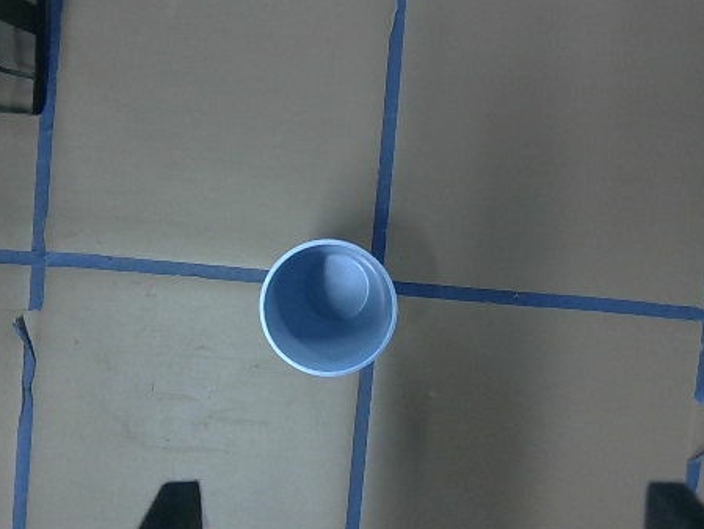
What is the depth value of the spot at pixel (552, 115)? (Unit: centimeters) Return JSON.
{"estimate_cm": 50.9}
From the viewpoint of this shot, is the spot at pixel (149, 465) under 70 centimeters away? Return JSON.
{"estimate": true}
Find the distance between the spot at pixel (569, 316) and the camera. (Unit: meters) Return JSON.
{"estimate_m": 0.519}
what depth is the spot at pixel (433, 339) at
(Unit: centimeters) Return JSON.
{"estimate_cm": 52.3}
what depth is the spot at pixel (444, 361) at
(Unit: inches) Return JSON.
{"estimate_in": 20.6}
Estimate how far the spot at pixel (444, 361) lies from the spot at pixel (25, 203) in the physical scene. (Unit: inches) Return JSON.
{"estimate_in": 12.6}
